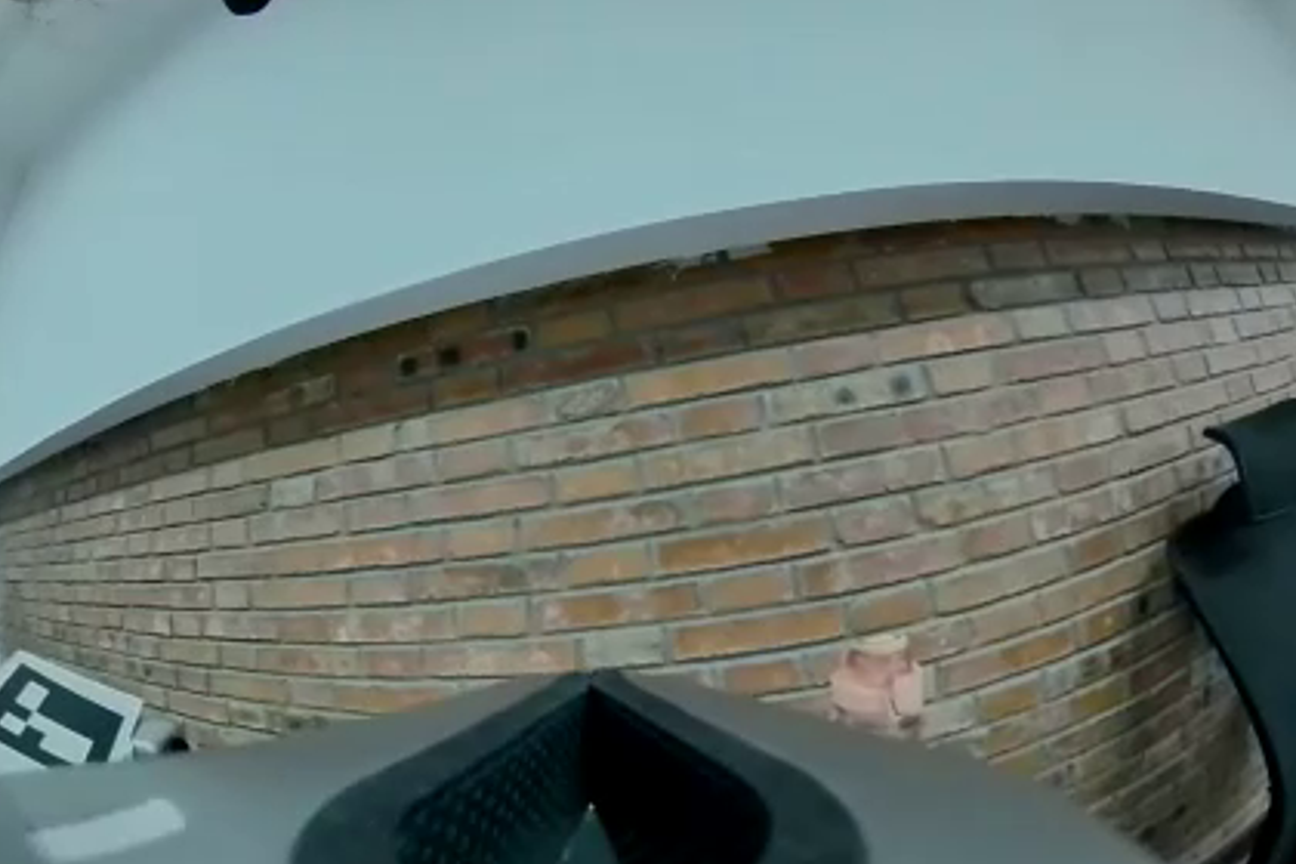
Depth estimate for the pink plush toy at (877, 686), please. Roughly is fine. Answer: Approx. 35 centimetres.
